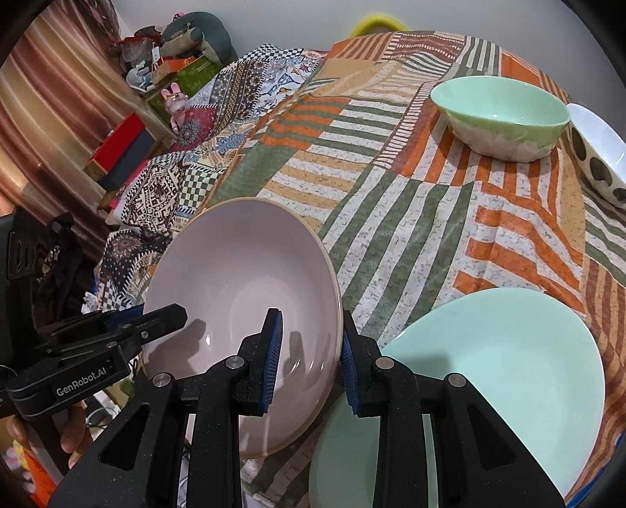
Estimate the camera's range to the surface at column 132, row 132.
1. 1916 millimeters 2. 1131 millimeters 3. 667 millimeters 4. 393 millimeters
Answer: 3. 667 millimeters
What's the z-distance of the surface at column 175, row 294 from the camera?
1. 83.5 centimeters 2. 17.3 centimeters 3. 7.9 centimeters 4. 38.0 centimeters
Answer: 2. 17.3 centimeters
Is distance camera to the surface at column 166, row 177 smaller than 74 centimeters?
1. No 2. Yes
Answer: 2. Yes
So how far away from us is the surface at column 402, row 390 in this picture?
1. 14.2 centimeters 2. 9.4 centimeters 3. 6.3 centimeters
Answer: 3. 6.3 centimeters
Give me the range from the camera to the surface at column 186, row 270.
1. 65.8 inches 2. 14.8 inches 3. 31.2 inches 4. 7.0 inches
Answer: 4. 7.0 inches
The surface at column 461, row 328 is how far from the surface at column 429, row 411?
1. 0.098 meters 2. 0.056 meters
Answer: 2. 0.056 meters
